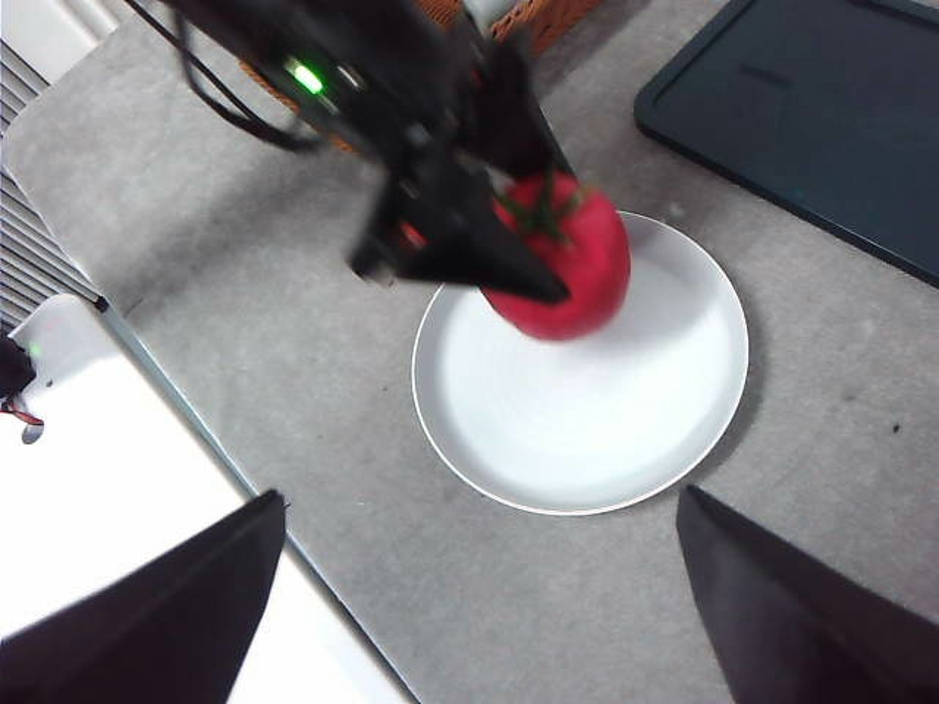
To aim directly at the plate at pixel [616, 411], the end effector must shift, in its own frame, down.
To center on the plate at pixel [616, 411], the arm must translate right.
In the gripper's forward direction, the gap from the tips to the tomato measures 19.2 cm.
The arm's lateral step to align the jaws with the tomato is 4.3 cm to the right.
